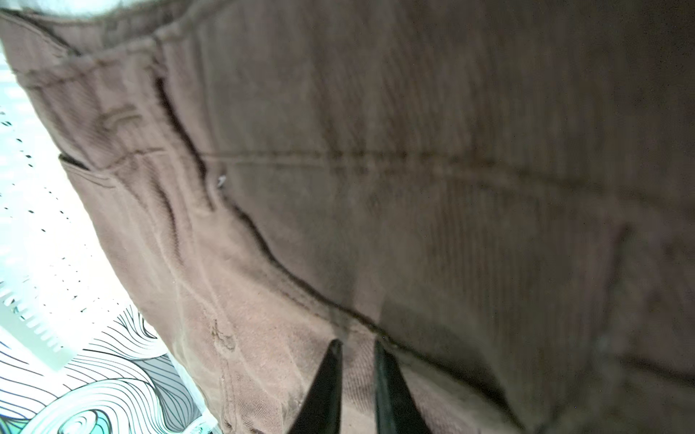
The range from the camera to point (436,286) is 7.2 cm.
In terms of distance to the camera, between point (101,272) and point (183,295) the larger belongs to point (101,272).
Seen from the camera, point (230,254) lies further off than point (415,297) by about 3.3 cm.
